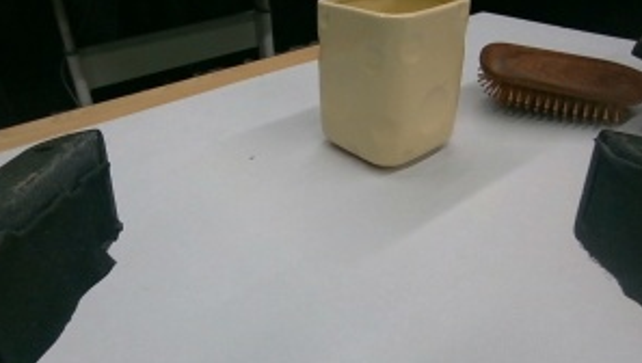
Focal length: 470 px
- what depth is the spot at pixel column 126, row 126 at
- 41.4 centimetres
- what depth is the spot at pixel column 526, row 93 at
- 40.1 centimetres
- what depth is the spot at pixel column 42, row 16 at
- 152.1 centimetres
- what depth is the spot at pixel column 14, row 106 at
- 152.5 centimetres
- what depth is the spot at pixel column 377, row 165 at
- 34.6 centimetres
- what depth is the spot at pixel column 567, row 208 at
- 29.8 centimetres
